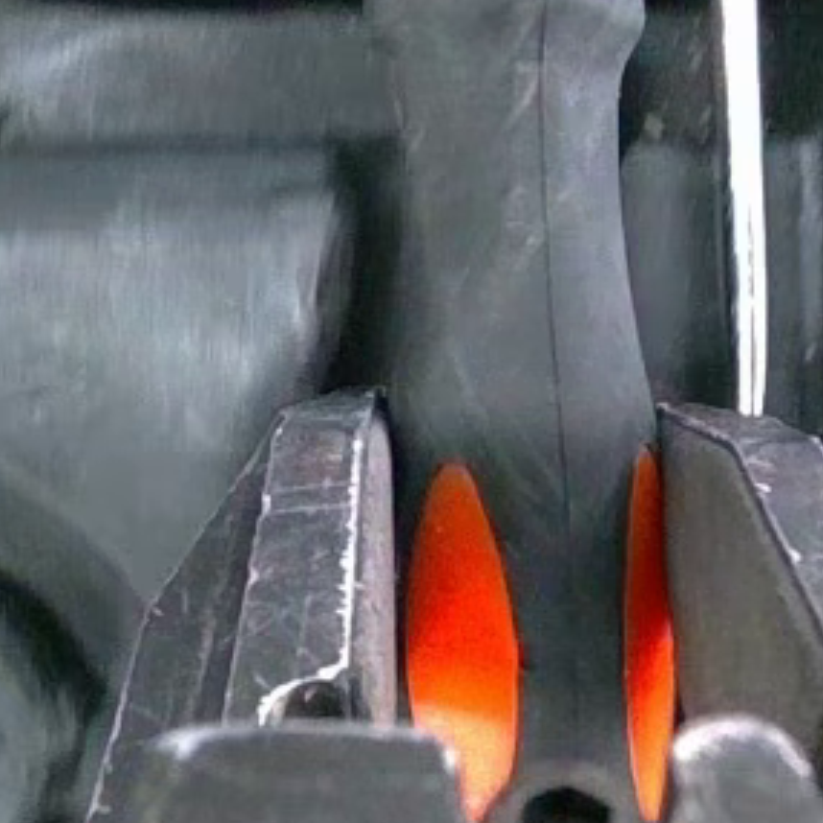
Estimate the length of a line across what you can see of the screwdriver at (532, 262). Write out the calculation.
Actual size ≈ 1.9 cm
Opposite edges: (397, 270), (624, 257)
Size in the image = sqrt((624 - 397)^2 + (270 - 257)^2) = 227 px
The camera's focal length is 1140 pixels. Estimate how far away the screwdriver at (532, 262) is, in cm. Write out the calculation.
Distance from the camera = focal length * actual size / size in the image = 1140 * 1.9 / 227 = 9.5 cm
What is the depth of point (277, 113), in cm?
10.1
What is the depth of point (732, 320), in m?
0.116
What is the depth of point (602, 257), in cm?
9.2
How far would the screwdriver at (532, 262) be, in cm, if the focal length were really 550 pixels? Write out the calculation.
Distance from the camera = focal length * actual size / size in the image = 550 * 1.9 / 227 = 4.6 cm
